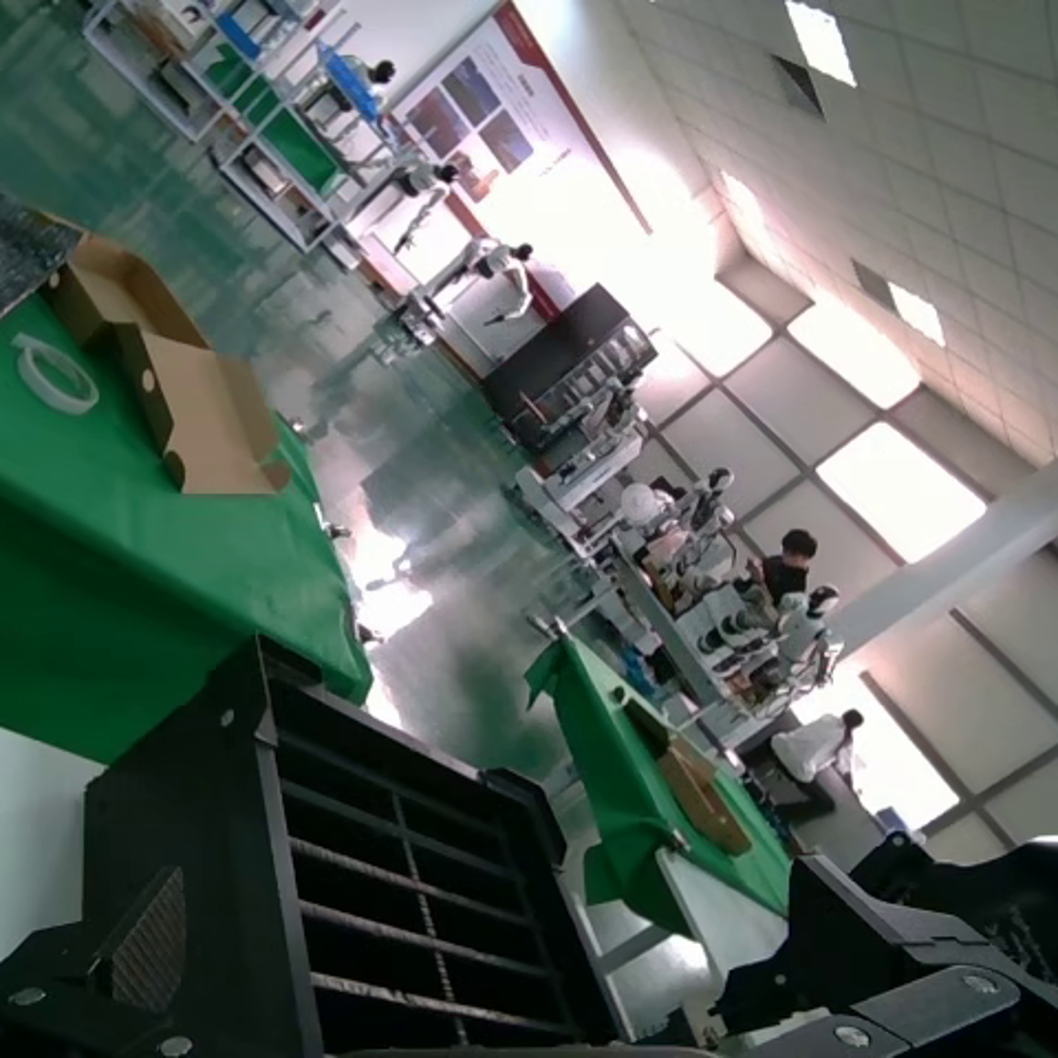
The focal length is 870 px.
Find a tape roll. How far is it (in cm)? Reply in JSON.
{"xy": [38, 353], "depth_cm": 91.1}
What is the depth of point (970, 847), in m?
6.750
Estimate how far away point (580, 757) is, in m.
1.855
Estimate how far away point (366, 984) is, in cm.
48.4
